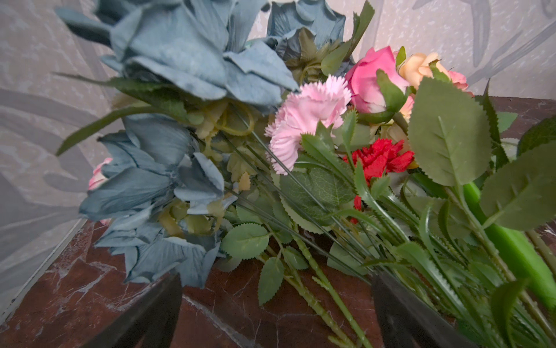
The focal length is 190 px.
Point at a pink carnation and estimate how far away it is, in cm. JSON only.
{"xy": [311, 106], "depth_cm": 11.7}
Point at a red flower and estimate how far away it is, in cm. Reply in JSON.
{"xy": [379, 157], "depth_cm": 13.7}
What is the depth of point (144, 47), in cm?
6.9
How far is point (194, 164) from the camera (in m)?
0.112
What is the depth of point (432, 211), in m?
0.149
